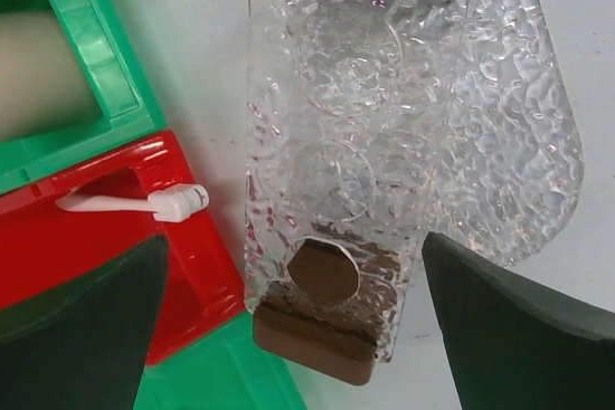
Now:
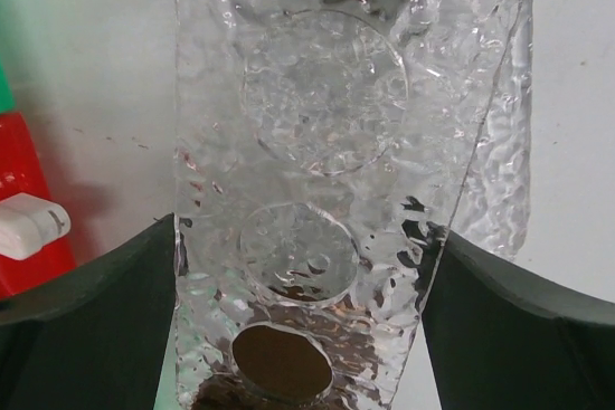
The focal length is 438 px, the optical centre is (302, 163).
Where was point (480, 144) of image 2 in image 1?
[514, 88]
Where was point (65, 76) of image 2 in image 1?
[198, 103]
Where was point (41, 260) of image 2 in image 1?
[195, 230]
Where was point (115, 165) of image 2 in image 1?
[238, 162]
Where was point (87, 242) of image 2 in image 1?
[228, 226]
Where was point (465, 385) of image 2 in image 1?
on the gripper
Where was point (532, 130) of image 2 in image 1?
[560, 64]
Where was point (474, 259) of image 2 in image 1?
on the gripper
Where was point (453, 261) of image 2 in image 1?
on the gripper
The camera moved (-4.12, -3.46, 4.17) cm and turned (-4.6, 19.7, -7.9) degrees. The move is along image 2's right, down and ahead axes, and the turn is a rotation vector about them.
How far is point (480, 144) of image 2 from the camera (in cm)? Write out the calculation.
Match in image 1: (514, 88)
Lens distortion: small
With the camera's turn undone = (514, 88) rotated by (4.6, -19.7, 7.9) degrees = (361, 78)
Disparity in x = 361 - 480 = -119 px
Pixels from centre = 361 - 302 = 59 px
Depth = (focal length * move right - pixels from centre * move ahead) / disparity = (438 * (-4.12) - 59 * 4.17) / (-119) = (-1804.56 - 246.03) / (-119) = -2050.59 / (-119) = 17.2 cm
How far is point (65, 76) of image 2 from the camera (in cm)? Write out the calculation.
Match in image 1: (198, 103)
Lens distortion: small
With the camera's turn undone = (198, 103) rotated by (4.6, -19.7, 7.9) degrees = (28, 26)
Disparity in y = 26 - 76 = -50 px
Pixels from centre = 26 - 163 = -137 px
Depth = (focal length * move down - pixels from centre * move ahead) / disparity = (438 * (-3.46) - (-137) * 4.17) / (-50) = (-1515.48 - (-571.29)) / (-50) = -944.19 / (-50) = 18.9 cm
